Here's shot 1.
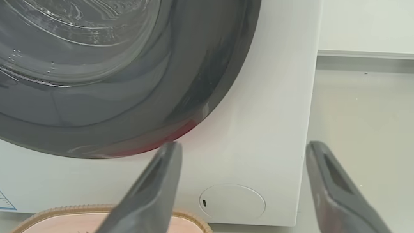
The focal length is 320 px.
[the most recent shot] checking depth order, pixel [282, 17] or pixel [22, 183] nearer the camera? pixel [282, 17]
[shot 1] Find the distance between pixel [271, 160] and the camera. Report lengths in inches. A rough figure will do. 18 inches
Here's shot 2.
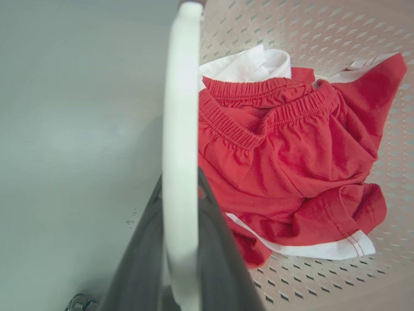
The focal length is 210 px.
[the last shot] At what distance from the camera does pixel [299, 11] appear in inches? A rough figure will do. 7 inches
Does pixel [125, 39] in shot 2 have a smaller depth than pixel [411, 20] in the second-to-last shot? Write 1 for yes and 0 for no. 1
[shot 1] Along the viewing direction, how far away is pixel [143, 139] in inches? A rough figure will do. 17 inches
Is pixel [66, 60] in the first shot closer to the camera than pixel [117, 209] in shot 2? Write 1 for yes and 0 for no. 0
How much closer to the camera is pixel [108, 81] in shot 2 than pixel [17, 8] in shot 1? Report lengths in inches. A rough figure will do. 8 inches
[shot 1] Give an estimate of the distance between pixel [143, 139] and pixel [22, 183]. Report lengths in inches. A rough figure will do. 12 inches
